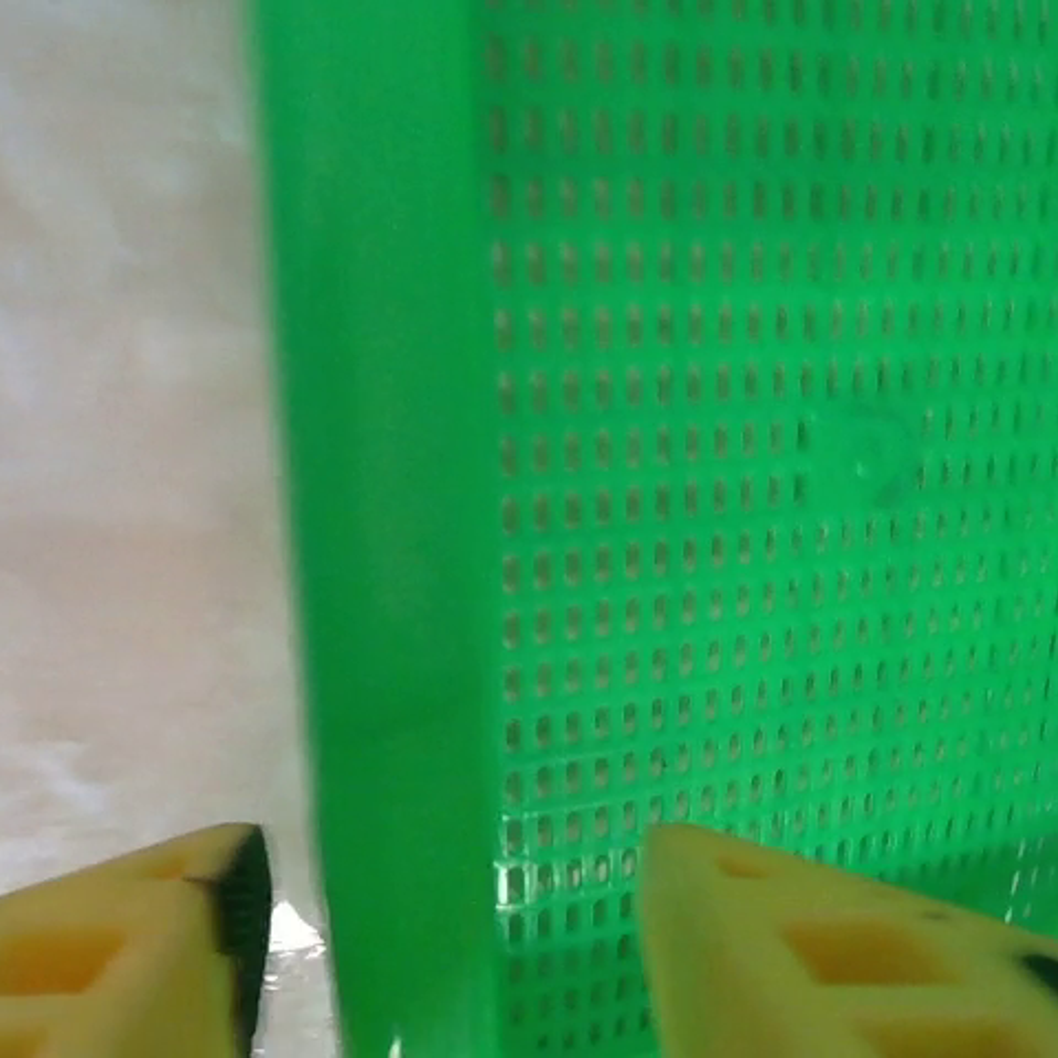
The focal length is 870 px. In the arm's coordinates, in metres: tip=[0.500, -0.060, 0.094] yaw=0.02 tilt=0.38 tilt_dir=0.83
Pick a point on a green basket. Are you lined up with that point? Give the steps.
Green basket: pixel (717, 325)
Spot straight below the gripper: (342, 645)
Offset right in the picture ≈ 0.078 m
Offset up in the picture ≈ 0.062 m
Picture right, in the arm's axes = (cos(yaw), sin(yaw)) = (cos(0.02), sin(0.02)) = (1.000, 0.020)
Picture up, in the arm's axes = (-sin(yaw), cos(yaw)) = (-0.020, 1.000)
Move = offset right × picture right + offset up × picture up = 0.078 × (1.000, 0.020) + 0.062 × (-0.020, 1.000) = (0.077, 0.064) m
New position = tip + move = (0.500, -0.060) + (0.077, 0.064) = (0.577, 0.004) m
Distance to move = √(0.077² + 0.064²) = 0.100 m
Lined up (within 0.02 m)? 0.100 ≥ 0.02, so no
